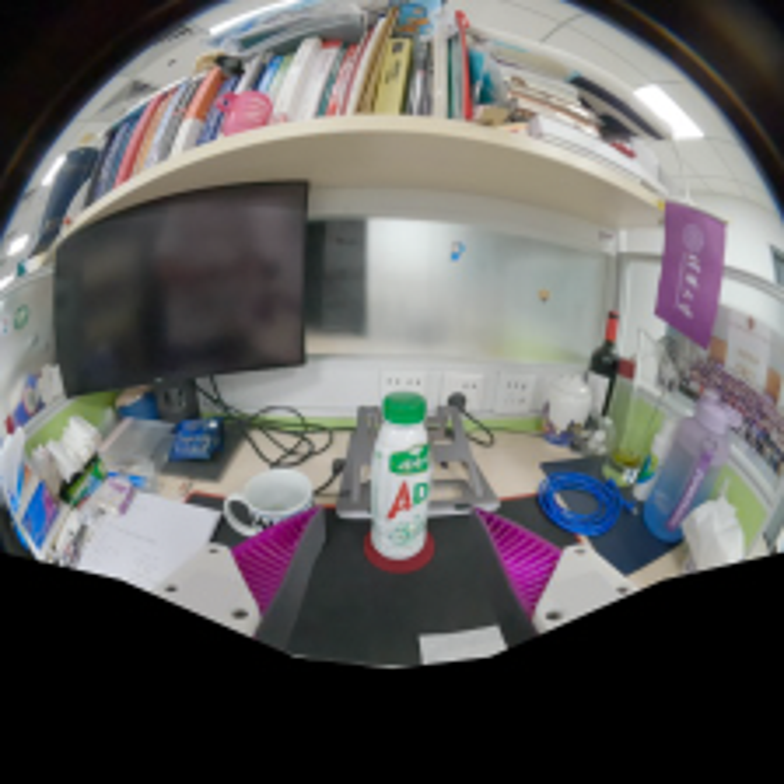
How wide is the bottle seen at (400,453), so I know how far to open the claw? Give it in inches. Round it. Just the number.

2

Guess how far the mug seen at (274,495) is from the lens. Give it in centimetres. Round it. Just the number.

33

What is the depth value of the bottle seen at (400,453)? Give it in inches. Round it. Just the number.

11

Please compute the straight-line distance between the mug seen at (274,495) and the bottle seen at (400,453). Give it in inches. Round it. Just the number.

7

